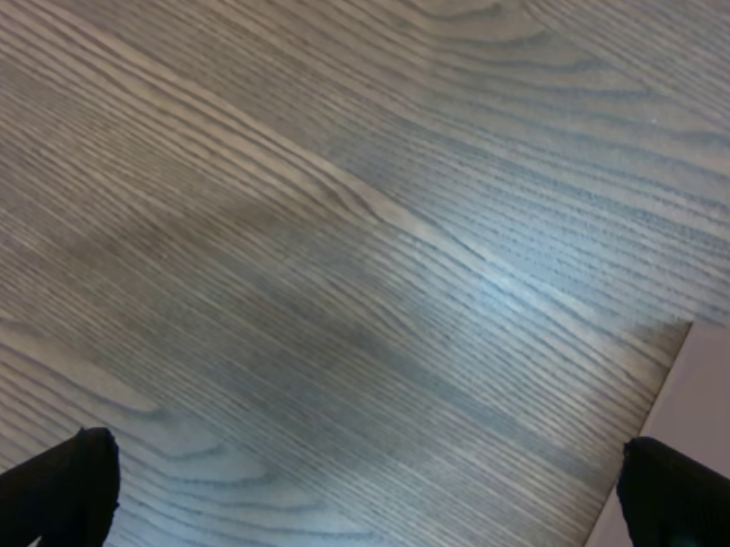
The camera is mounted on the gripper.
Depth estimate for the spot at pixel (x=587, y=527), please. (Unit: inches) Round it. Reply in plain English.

The z-distance from the camera to the spot at pixel (x=587, y=527) is 11 in.

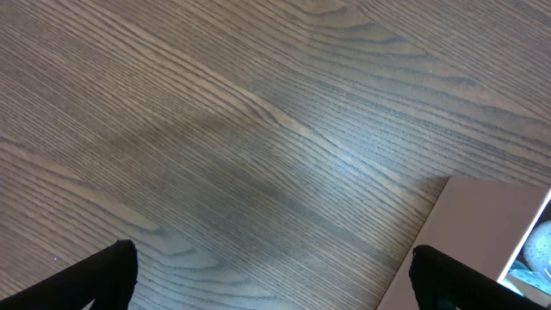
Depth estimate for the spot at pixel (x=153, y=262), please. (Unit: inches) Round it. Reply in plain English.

The z-distance from the camera to the spot at pixel (x=153, y=262) is 11 in.

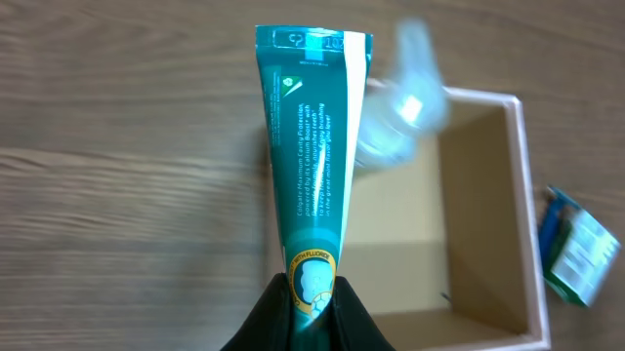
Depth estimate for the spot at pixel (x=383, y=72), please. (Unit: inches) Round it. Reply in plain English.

The z-distance from the camera to the spot at pixel (x=383, y=72) is 14 in.

